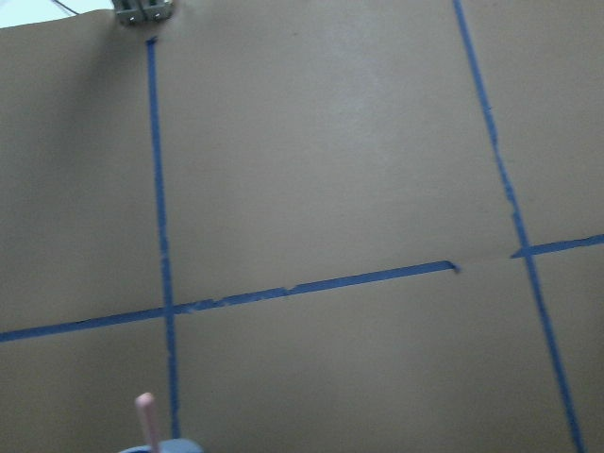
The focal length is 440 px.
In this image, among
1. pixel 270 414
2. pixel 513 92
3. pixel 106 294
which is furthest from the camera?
pixel 513 92

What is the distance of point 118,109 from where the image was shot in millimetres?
534

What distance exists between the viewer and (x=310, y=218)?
1.620 ft

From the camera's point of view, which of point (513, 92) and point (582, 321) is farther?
point (513, 92)

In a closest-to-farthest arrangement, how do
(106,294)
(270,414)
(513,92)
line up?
(270,414) < (106,294) < (513,92)

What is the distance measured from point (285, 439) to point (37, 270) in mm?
325

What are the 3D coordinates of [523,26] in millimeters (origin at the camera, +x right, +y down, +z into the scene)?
(282, -254, 558)

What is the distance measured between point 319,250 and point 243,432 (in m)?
0.201

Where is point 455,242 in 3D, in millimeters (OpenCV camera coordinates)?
(169, 19, 484)

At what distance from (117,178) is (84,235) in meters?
0.074

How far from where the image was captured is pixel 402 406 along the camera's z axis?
440 millimetres

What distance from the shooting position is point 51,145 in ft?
1.714

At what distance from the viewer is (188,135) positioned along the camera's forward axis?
20.62 inches

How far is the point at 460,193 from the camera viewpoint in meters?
0.498

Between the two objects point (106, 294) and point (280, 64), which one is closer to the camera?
point (106, 294)

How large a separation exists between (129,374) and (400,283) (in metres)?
0.300

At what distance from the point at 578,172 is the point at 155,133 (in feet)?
1.633

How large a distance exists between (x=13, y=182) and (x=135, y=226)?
0.159m

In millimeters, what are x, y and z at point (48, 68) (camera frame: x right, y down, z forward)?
(-322, -199, 551)

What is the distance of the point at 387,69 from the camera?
1.784 feet

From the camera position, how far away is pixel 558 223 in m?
0.487

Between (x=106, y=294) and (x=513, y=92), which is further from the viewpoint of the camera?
(x=513, y=92)

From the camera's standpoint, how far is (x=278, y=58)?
0.551 m
